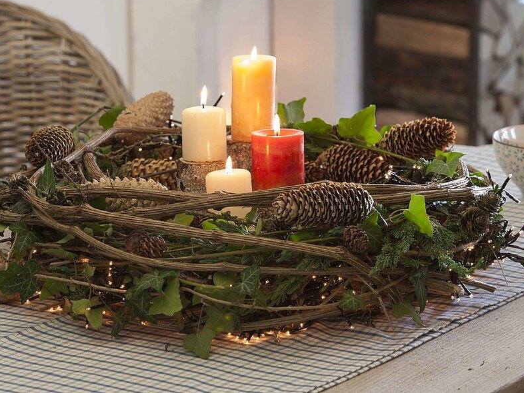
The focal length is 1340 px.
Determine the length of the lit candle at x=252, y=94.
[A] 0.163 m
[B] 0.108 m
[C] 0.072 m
B
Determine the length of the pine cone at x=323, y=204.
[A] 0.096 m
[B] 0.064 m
A
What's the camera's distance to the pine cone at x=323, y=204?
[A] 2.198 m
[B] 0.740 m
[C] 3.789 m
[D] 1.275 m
D
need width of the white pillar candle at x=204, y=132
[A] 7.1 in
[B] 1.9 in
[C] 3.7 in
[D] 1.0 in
B
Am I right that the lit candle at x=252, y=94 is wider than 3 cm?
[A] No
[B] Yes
B
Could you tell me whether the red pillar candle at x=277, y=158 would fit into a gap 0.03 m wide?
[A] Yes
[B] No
B
